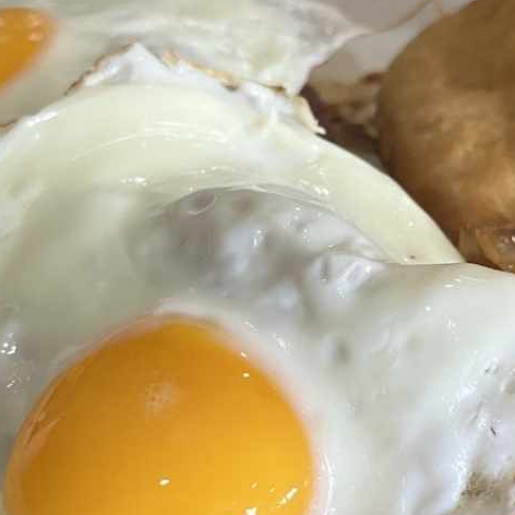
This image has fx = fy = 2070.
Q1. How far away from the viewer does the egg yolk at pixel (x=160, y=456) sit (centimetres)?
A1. 31.5

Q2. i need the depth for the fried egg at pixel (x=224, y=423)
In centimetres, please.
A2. 31.7

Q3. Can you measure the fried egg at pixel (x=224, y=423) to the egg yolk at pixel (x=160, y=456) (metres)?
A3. 0.011

